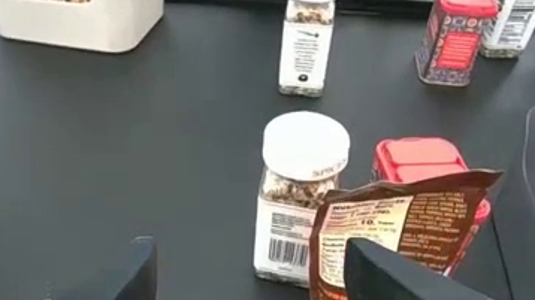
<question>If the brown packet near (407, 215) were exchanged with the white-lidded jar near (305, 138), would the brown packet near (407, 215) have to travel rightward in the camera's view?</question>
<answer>No</answer>
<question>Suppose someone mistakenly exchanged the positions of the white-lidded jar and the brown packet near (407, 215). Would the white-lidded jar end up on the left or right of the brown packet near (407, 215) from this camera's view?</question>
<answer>Right</answer>
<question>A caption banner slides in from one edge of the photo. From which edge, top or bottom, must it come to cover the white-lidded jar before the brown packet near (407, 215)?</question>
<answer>Top</answer>
